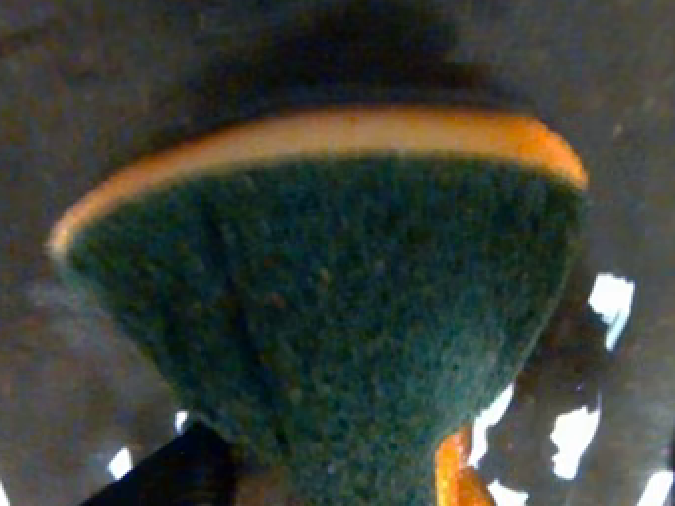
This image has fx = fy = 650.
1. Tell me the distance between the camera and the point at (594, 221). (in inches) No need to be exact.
4
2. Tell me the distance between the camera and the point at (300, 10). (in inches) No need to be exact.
3
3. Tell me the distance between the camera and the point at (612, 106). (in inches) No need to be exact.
3
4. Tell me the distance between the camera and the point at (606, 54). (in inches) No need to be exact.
3
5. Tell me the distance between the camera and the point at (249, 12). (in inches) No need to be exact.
3
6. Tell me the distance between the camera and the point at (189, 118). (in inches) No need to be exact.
3
